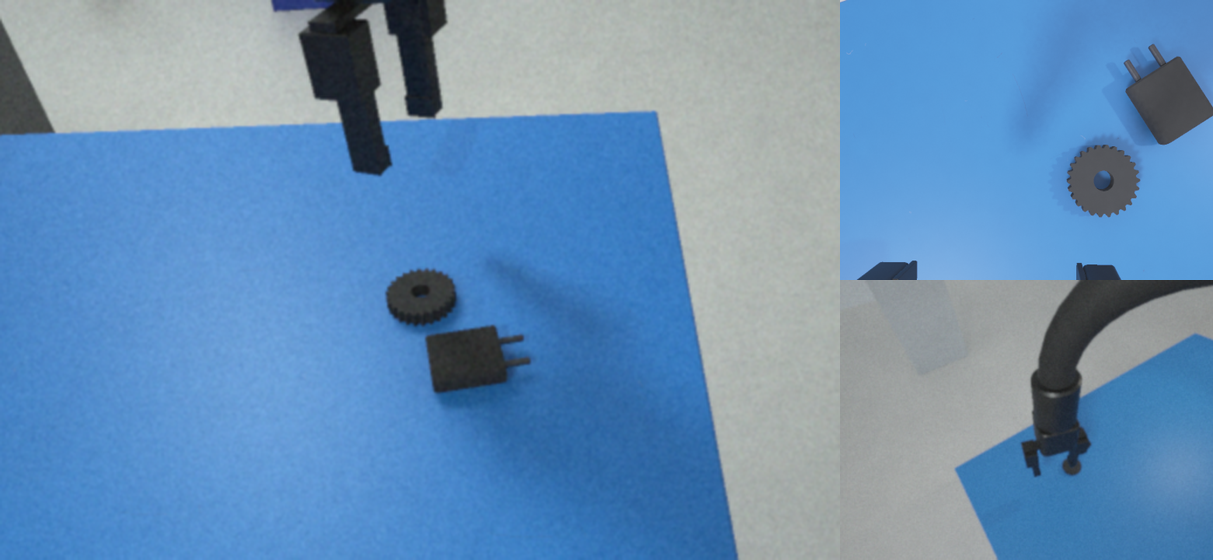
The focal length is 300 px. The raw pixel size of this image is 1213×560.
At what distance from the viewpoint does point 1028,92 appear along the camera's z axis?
0.660ft

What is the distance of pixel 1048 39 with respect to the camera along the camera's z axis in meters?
0.201

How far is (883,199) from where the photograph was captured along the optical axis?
8.09 inches

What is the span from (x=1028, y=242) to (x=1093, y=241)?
4.3 centimetres

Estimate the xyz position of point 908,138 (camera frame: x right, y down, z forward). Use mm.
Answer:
(-78, -1, 205)

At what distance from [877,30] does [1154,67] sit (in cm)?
18.9

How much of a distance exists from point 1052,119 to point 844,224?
0.154m

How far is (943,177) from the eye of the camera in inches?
8.00

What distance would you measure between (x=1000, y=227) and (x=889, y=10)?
0.541 ft

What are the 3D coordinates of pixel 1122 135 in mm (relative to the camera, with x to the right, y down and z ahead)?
(64, -3, 196)

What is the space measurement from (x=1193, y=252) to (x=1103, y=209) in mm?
69

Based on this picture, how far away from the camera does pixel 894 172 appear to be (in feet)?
0.674

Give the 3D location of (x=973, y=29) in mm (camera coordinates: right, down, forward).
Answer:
(-36, -75, 205)

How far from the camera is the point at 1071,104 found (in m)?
0.199

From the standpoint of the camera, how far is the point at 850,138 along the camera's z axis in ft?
0.682

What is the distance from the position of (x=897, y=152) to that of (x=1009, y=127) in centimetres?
7.6

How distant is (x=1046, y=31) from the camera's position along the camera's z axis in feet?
0.661

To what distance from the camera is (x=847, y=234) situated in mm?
206
